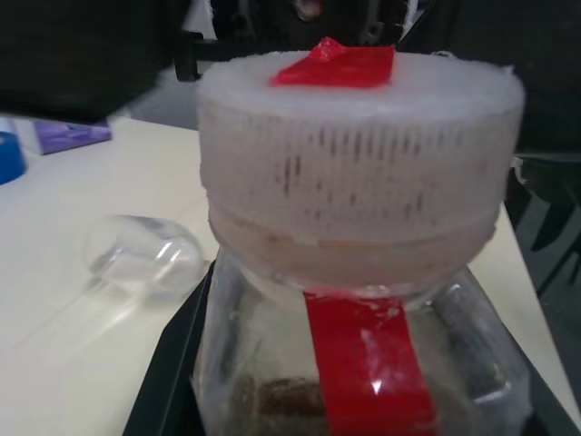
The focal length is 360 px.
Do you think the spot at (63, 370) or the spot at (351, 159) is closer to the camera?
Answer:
the spot at (351, 159)
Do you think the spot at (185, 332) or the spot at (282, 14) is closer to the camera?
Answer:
the spot at (185, 332)
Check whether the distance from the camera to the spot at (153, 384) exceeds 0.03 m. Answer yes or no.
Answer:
yes
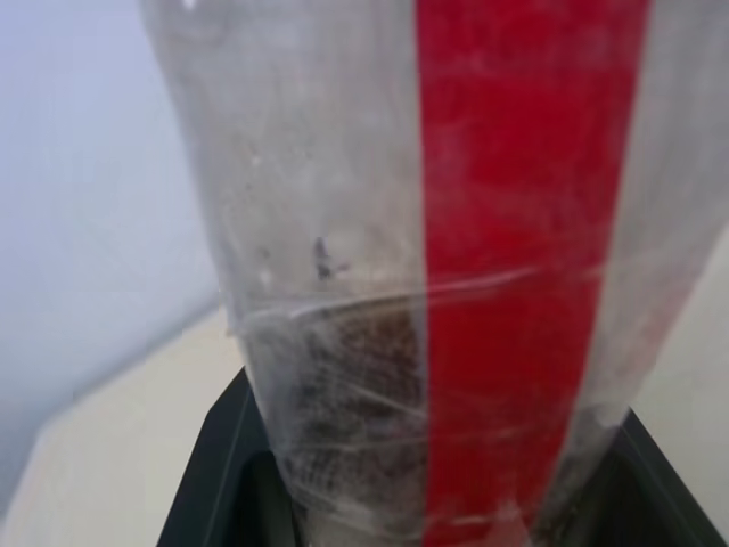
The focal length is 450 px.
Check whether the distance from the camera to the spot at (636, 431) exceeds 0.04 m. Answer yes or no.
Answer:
yes
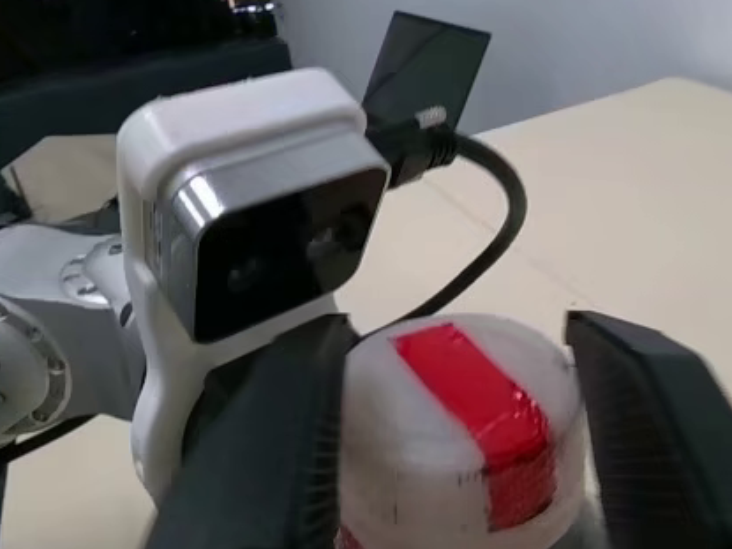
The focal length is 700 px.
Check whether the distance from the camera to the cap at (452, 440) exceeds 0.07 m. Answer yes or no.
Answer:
yes
